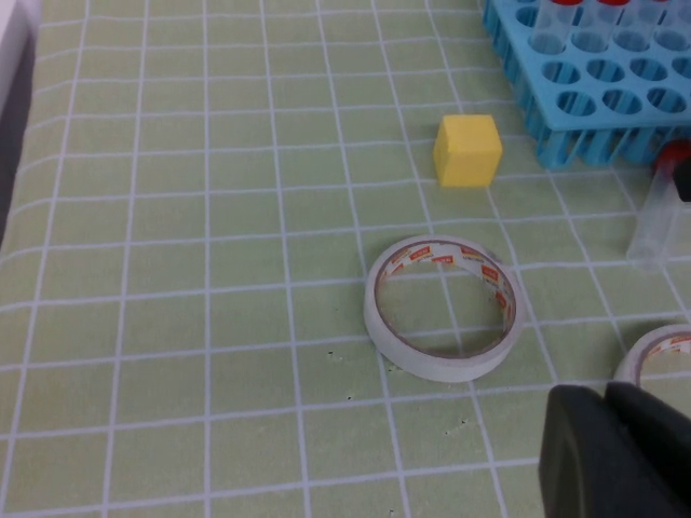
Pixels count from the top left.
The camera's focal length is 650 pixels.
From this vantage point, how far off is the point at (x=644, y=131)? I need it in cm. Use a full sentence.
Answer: From the viewpoint of this photo, the point at (x=644, y=131) is 47.2 centimeters away.
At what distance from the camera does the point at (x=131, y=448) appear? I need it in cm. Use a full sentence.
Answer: The estimated depth of the point at (x=131, y=448) from the camera is 34.4 centimeters.
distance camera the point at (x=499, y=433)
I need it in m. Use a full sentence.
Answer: The point at (x=499, y=433) is at a depth of 0.361 meters.
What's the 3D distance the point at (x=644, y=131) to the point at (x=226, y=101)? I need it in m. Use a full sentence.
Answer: The 3D distance between the point at (x=644, y=131) and the point at (x=226, y=101) comes to 0.312 meters.
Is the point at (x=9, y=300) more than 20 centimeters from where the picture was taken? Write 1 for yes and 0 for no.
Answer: 1
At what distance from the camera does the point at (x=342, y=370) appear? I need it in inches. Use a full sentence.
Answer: The point at (x=342, y=370) is at a depth of 14.9 inches.
